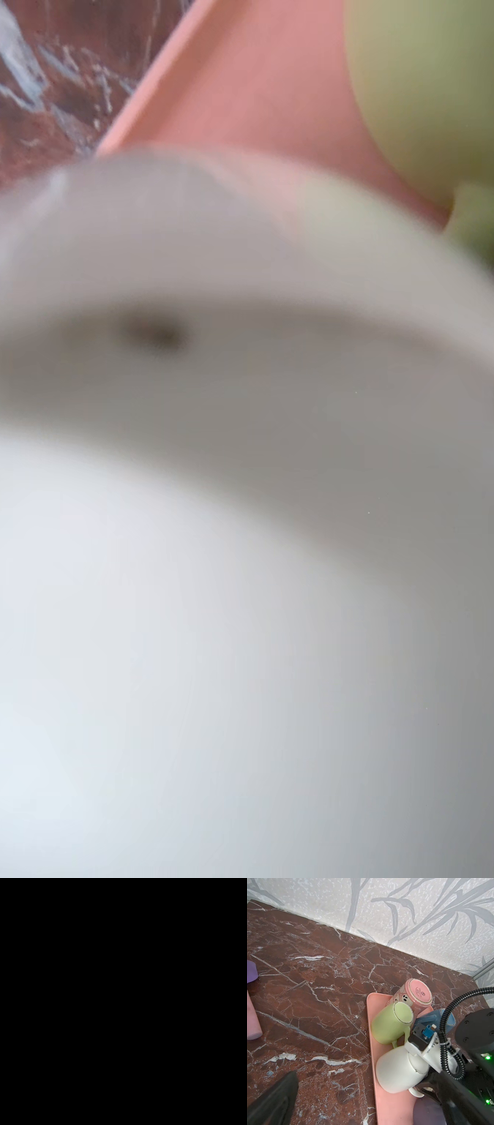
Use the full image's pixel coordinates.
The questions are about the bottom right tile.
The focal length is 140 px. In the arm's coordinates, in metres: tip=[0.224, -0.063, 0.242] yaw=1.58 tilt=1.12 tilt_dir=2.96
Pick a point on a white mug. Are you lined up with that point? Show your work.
White mug: pixel (398, 1070)
Where the gripper would land, going straight down: (322, 1097)
Offset right in the picture ~ 0.129 m
Offset up in the picture ~ 0.041 m
Picture right, in the arm's axes = (cos(yaw), sin(yaw)) = (cos(1.58), sin(1.58)) = (-0.009, 1.000)
Picture up, in the arm's axes = (-sin(yaw), cos(yaw)) = (-1.000, -0.009)
Move = offset right * picture right + offset up * picture up = 0.129 * (-0.009, 1.000) + 0.041 * (-1.000, -0.009) = (-0.042, 0.129) m
Target = tip + move = (0.224, -0.063) + (-0.042, 0.129) = (0.182, 0.066) m
Length of the move = sqrt((-0.042)**2 + 0.129**2) = 0.136 m
Lined up (within 0.02 m)? 0.136 >= 0.02, so no
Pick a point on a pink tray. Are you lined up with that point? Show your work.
Pink tray: pixel (390, 1104)
Where the gripper would land, going straight down: (322, 1097)
Offset right in the picture ~ 0.150 m
Offset up in the picture ~ -0.010 m
Picture right, in the arm's axes = (cos(yaw), sin(yaw)) = (cos(1.58), sin(1.58)) = (-0.009, 1.000)
Picture up, in the arm's axes = (-sin(yaw), cos(yaw)) = (-1.000, -0.009)
Move = offset right * picture right + offset up * picture up = 0.150 * (-0.009, 1.000) + (-0.010) * (-1.000, -0.009) = (0.009, 0.150) m
Target = tip + move = (0.224, -0.063) + (0.009, 0.150) = (0.233, 0.087) m
Length of the move = sqrt(0.009**2 + 0.150**2) = 0.150 m
Lined up (within 0.02 m)? 0.150 >= 0.02, so no
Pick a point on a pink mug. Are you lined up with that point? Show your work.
Pink mug: pixel (413, 995)
Where the gripper would land, going straight down: (322, 1097)
Offset right in the picture ~ 0.171 m
Offset up in the picture ~ 0.198 m
Picture right, in the arm's axes = (cos(yaw), sin(yaw)) = (cos(1.58), sin(1.58)) = (-0.009, 1.000)
Picture up, in the arm's axes = (-sin(yaw), cos(yaw)) = (-1.000, -0.009)
Move = offset right * picture right + offset up * picture up = 0.171 * (-0.009, 1.000) + 0.198 * (-1.000, -0.009) = (-0.200, 0.169) m
Target = tip + move = (0.224, -0.063) + (-0.200, 0.169) = (0.024, 0.106) m
Length of the move = sqrt((-0.200)**2 + 0.169**2) = 0.262 m
Lined up (within 0.02 m)? 0.262 >= 0.02, so no
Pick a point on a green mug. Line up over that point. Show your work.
Green mug: pixel (392, 1025)
Where the gripper would land, going straight down: (322, 1097)
Offset right in the picture ~ 0.123 m
Offset up in the picture ~ 0.130 m
Picture right, in the arm's axes = (cos(yaw), sin(yaw)) = (cos(1.58), sin(1.58)) = (-0.009, 1.000)
Picture up, in the arm's axes = (-sin(yaw), cos(yaw)) = (-1.000, -0.009)
Move = offset right * picture right + offset up * picture up = 0.123 * (-0.009, 1.000) + 0.130 * (-1.000, -0.009) = (-0.131, 0.122) m
Target = tip + move = (0.224, -0.063) + (-0.131, 0.122) = (0.093, 0.059) m
Length of the move = sqrt((-0.131)**2 + 0.122**2) = 0.179 m
Lined up already (within 0.02 m)? 0.179 >= 0.02, so no
